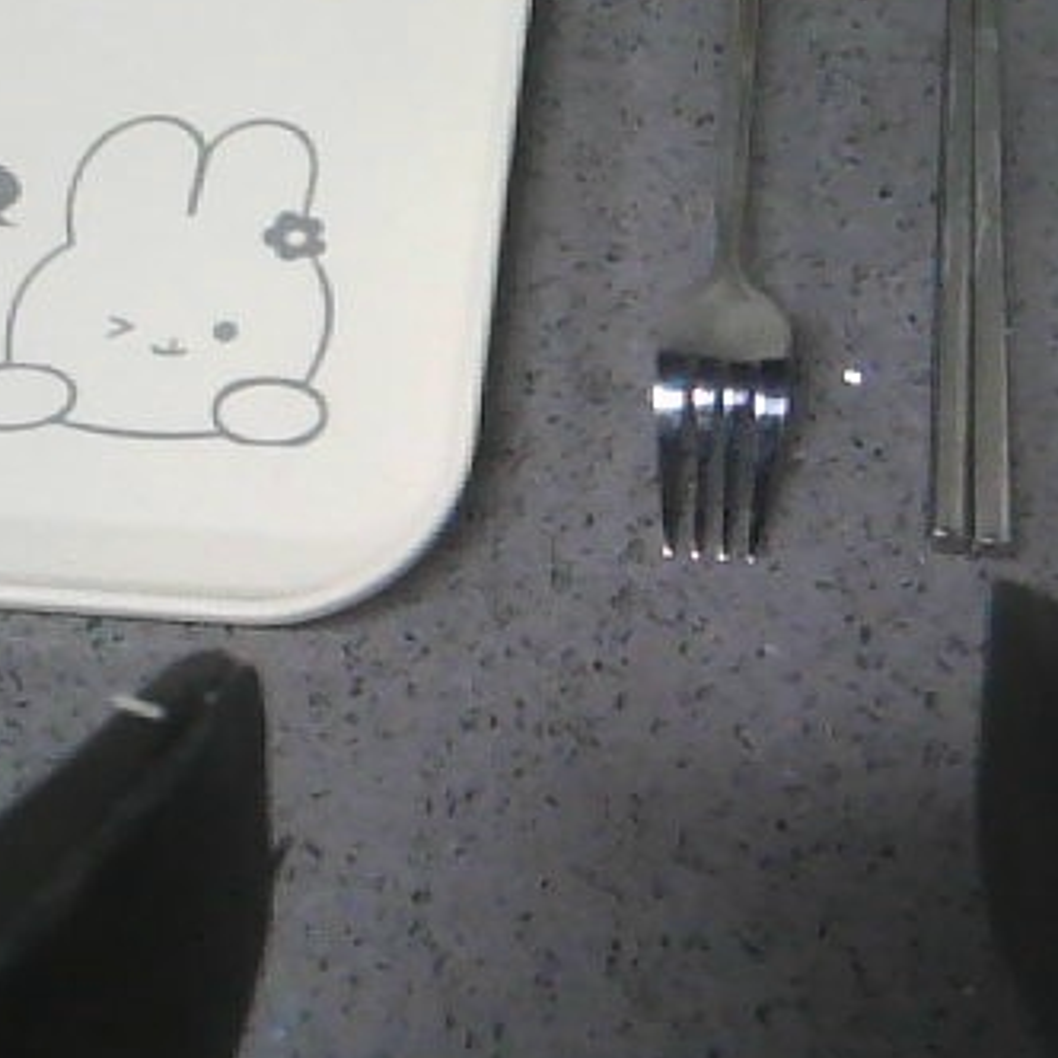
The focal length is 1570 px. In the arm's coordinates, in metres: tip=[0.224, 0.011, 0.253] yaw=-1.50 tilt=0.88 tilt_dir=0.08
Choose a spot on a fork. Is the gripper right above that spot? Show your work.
Fork: at (737, 282)
Spot straight below the gripper: (656, 999)
Offset right in the picture ~ 0.020 m
Offset up in the picture ~ 0.123 m
Picture right, in the arm's axes = (cos(yaw), sin(yaw)) = (cos(-1.50), sin(-1.50)) = (0.071, -0.997)
Picture up, in the arm's axes = (-sin(yaw), cos(yaw)) = (0.997, 0.071)
Move = offset right * picture right + offset up * picture up = 0.020 * (0.071, -0.997) + 0.123 * (0.997, 0.071) = (0.124, -0.011) m
New position = tip + move = (0.224, 0.011) + (0.124, -0.011) = (0.348, 0.000) m
Distance to move = sqrt(0.124**2 + (-0.011)**2) = 0.124 m
Lined up (within 0.02 m)? 0.124 >= 0.02, so no
